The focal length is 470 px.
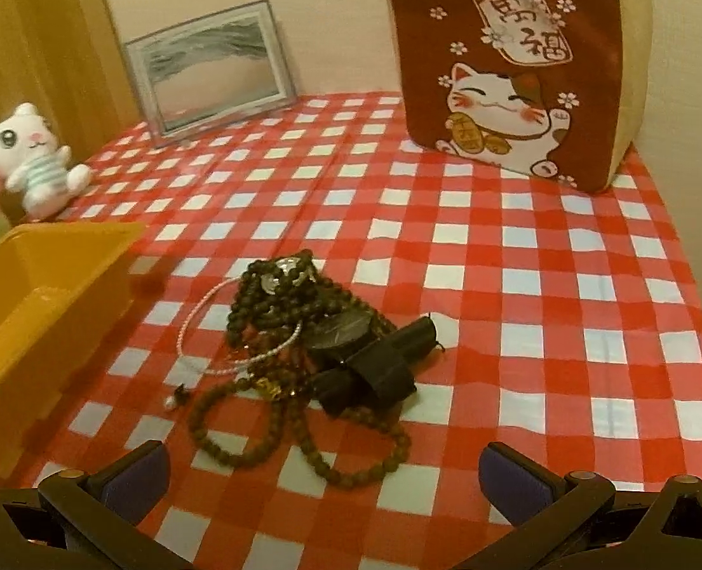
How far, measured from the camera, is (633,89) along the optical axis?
33.1 centimetres

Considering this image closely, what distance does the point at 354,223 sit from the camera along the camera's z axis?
1.330 feet

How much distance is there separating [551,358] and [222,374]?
0.680 feet

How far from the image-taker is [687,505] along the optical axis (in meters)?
0.066

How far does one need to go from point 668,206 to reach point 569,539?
2.423 feet

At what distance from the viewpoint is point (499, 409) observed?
9.62 inches

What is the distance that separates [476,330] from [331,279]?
106mm

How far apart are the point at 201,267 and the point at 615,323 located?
1.074ft

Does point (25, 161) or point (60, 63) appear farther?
point (60, 63)

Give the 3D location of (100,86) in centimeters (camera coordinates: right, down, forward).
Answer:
(-42.9, -35.9, 69.6)

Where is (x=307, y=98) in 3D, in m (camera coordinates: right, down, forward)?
(-0.064, -0.293, 0.701)

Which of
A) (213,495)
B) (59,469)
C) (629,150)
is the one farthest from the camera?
(629,150)

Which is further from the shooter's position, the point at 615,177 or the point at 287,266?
the point at 615,177

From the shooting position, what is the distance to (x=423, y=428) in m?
0.245

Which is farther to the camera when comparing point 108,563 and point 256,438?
point 256,438

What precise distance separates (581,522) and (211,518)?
20.3 cm

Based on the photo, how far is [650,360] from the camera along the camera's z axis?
0.249 meters

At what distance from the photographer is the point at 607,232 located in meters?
0.347

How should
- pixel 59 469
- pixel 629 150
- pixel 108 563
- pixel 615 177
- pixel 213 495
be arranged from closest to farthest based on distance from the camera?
pixel 108 563, pixel 213 495, pixel 59 469, pixel 615 177, pixel 629 150

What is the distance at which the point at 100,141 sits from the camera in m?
0.719

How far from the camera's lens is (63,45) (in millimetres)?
597

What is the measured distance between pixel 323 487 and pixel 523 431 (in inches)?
4.29

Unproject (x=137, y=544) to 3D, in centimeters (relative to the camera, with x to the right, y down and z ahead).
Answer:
(-3.2, 3.9, 5.9)
